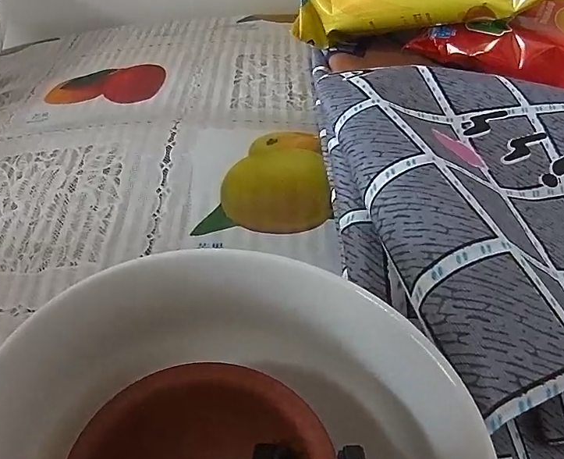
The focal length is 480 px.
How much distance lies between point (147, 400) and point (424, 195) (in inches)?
3.80

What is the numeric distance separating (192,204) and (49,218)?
0.071 meters

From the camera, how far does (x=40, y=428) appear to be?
0.097m

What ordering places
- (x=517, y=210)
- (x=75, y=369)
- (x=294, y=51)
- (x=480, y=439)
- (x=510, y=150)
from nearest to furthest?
(x=480, y=439) → (x=75, y=369) → (x=517, y=210) → (x=510, y=150) → (x=294, y=51)

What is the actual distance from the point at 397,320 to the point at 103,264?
134mm

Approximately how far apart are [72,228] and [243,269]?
12.9cm

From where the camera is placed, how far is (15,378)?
0.097m

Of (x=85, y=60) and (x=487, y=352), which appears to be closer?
(x=487, y=352)

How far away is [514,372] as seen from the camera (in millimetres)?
94

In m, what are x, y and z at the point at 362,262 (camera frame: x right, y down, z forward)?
(0.027, 0.011, 0.161)

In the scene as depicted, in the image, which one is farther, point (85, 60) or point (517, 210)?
point (85, 60)

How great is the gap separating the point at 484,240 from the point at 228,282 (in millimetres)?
69

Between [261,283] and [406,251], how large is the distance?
0.143 ft

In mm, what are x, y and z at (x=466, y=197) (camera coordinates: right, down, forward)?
(55, -11, 138)

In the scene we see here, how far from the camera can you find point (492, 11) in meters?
0.245

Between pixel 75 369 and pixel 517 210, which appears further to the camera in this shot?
pixel 517 210

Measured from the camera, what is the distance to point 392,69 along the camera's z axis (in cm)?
21.5

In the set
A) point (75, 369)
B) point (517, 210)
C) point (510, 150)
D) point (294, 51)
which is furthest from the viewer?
point (294, 51)

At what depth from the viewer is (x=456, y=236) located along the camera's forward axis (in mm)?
125

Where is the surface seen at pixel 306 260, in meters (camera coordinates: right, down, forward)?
(0.010, 0.012, 0.194)

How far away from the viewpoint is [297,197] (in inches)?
8.54

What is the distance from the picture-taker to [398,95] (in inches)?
7.83

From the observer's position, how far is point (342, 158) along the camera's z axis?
19.1 centimetres
